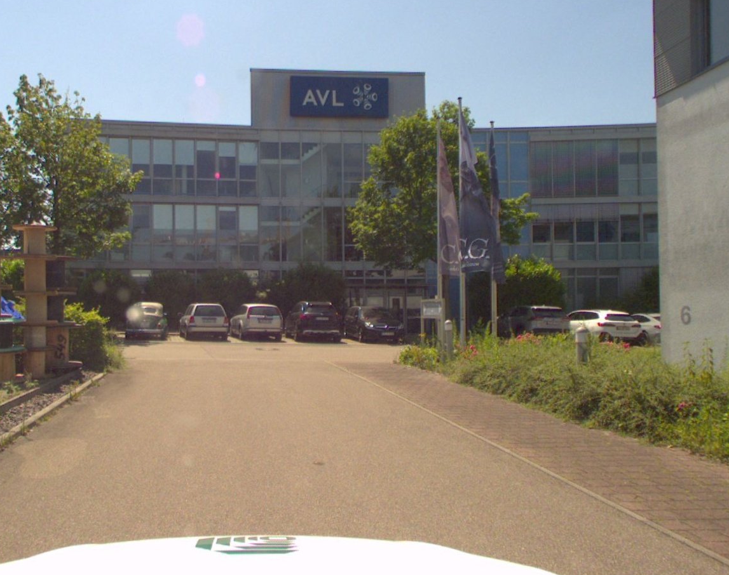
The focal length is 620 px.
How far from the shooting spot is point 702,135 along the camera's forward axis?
1428 cm

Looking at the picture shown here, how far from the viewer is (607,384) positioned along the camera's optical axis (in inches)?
343

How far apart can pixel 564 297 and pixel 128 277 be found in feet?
71.8

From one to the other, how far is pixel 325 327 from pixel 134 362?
35.8 ft

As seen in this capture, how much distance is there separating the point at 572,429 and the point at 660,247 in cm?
872

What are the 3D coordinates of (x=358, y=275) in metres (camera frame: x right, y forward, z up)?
(-0.75, 37.91, 0.73)

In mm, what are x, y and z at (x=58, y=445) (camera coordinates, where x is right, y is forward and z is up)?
(-3313, 6080, -1683)

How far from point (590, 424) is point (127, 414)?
601 cm

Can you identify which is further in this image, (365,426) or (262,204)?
(262,204)

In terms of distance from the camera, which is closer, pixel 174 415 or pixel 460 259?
pixel 174 415

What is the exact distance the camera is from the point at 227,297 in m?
29.5

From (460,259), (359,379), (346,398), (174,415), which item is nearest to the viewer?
(174,415)

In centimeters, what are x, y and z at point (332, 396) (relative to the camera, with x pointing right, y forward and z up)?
(-60, 1004, -176)

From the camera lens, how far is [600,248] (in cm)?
3829

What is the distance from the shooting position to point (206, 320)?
23.2 metres

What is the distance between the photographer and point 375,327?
83.1 ft

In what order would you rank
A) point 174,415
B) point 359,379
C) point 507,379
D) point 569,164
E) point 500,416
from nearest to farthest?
point 174,415, point 500,416, point 507,379, point 359,379, point 569,164

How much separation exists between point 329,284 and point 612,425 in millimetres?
23388

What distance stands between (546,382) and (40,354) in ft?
28.4

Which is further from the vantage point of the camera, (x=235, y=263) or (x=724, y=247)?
(x=235, y=263)

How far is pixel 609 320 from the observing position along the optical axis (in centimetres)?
2707

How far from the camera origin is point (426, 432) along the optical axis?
744cm

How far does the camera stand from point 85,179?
22628mm
